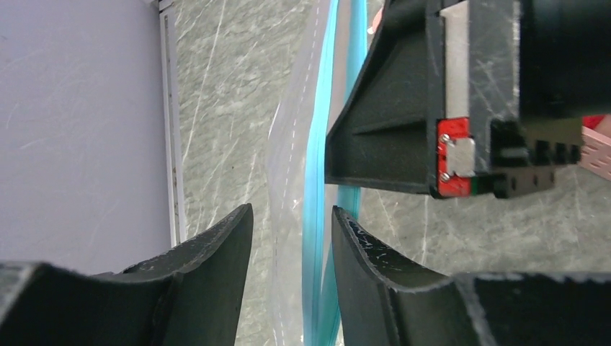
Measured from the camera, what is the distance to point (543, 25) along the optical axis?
0.232 ft

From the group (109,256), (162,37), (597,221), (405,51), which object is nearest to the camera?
(405,51)

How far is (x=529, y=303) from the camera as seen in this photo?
0.032 m

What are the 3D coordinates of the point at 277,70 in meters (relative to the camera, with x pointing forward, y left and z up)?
(0.453, 0.039, 0.153)

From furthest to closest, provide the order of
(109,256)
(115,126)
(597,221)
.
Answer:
1. (115,126)
2. (109,256)
3. (597,221)

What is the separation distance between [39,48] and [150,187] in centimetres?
23.0

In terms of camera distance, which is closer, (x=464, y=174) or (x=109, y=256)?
(x=464, y=174)

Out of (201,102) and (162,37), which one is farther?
(162,37)

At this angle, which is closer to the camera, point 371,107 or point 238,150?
point 371,107

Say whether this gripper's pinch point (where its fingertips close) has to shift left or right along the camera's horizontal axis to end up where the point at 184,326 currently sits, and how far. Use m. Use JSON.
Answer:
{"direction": "left", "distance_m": 0.020}

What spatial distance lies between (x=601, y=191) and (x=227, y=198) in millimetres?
416

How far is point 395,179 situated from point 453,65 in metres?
0.047

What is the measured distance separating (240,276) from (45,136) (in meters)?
0.395

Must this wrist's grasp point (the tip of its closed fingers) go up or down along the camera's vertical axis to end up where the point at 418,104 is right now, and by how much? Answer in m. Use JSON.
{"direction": "up", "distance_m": 0.042}

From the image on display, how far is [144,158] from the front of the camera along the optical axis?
19.85 inches

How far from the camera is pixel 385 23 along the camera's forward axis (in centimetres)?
11.1

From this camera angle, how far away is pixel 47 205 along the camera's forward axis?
357mm

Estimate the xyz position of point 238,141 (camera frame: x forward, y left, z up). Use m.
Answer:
(0.455, 0.097, 0.049)

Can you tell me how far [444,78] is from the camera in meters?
0.080

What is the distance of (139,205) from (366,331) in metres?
0.481

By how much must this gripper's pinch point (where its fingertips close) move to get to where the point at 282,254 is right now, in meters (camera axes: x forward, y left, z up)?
(0.243, 0.021, -0.082)

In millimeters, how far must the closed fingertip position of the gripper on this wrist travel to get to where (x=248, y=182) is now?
294

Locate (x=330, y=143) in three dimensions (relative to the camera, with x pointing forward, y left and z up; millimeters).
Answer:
(147, -12, 15)

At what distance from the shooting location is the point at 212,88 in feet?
1.622

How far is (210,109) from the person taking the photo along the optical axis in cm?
48.7

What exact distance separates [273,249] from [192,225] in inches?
5.41

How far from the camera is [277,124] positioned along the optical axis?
0.435m
